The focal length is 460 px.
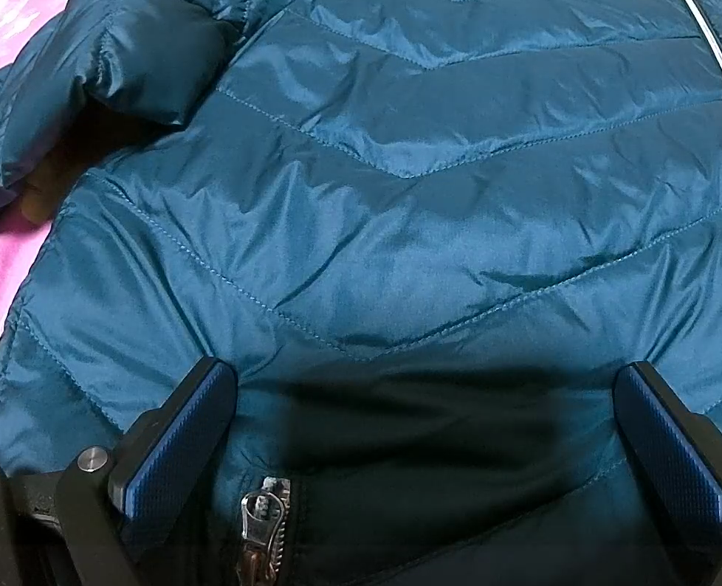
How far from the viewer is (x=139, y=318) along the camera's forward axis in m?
0.111

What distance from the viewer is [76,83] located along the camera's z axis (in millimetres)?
110

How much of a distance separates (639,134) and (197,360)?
15.6 cm

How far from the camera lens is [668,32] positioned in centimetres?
16.5

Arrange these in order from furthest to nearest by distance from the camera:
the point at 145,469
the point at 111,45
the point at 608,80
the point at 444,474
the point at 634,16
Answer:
1. the point at 634,16
2. the point at 608,80
3. the point at 111,45
4. the point at 444,474
5. the point at 145,469

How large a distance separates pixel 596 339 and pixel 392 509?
0.201ft

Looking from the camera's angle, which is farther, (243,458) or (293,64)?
(293,64)

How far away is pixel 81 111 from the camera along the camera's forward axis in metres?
0.119

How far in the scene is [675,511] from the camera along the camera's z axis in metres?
0.065

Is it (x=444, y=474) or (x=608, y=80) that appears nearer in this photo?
(x=444, y=474)

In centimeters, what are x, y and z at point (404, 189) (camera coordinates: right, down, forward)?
(1.2, -2.9, 12.5)

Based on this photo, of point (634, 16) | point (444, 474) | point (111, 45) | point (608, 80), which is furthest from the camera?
point (634, 16)

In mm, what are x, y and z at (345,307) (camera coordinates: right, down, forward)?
(-4, 4, 111)

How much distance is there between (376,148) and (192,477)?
104mm

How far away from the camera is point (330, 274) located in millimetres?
115

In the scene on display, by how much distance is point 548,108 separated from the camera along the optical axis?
0.138 m

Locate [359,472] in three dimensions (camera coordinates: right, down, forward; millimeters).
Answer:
(-1, 40, 95)

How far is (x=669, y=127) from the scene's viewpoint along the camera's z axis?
5.12 inches

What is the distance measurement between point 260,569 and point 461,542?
0.143 feet

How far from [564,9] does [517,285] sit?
0.159 m

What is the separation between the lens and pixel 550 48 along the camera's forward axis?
0.157m

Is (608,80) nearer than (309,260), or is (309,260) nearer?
(309,260)

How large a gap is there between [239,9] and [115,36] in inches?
2.54
